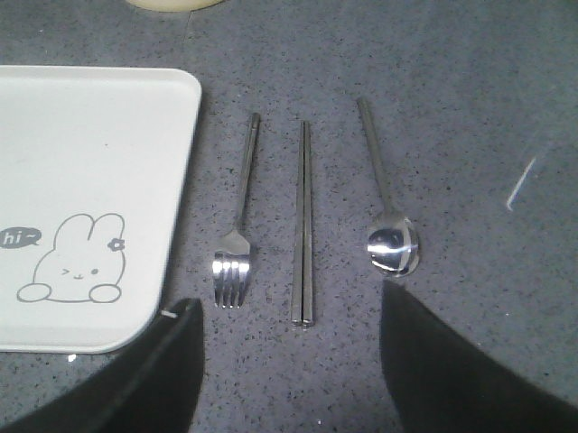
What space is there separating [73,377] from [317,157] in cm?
23.3

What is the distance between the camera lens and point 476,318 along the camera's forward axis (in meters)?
0.288

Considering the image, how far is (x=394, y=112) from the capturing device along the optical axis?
0.401 meters

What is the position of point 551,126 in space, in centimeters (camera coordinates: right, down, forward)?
(23.1, -6.9, 39.0)

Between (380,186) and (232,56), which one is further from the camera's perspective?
(232,56)

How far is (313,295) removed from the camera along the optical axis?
0.298m

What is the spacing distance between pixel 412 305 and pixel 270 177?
0.261 metres

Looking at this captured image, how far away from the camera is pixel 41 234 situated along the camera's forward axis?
32.3 centimetres

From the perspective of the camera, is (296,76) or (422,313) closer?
(422,313)

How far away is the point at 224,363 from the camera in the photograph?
0.889ft

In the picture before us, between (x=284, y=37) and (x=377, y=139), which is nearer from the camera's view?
(x=377, y=139)

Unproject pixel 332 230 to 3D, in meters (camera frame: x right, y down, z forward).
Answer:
(0.034, 0.018, 0.327)

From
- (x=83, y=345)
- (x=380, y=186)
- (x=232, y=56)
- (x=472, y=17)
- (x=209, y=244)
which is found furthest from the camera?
(x=472, y=17)

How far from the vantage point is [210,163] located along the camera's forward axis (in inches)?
14.37

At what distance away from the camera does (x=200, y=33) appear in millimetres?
471

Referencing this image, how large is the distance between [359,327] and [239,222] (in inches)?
4.40

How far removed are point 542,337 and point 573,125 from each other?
0.208 meters

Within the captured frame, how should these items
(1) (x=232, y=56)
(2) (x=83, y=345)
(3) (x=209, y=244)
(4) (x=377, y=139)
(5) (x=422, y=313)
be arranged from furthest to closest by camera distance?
(1) (x=232, y=56) → (4) (x=377, y=139) → (3) (x=209, y=244) → (2) (x=83, y=345) → (5) (x=422, y=313)

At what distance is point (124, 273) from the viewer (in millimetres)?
304

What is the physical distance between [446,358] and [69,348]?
0.818 ft

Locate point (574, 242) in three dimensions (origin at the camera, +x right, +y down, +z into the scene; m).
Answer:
(0.207, 0.026, 0.322)

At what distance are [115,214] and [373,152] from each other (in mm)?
208

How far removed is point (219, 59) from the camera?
0.445m
